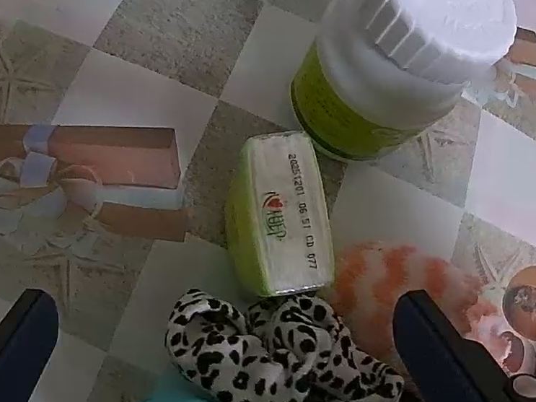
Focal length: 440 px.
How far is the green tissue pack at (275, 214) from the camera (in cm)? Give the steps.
Real size ~ 4.7 cm
Opposite edges: (266, 134), (285, 293)
Apparent size = sqrt((285 - 266)**2 + (293 - 134)**2) = 160 px
Distance = focal length * real size / apparent size = 440 * 4.7 / 160 = 12.9 cm
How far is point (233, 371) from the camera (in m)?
0.114
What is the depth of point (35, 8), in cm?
20.6
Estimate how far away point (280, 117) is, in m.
0.201
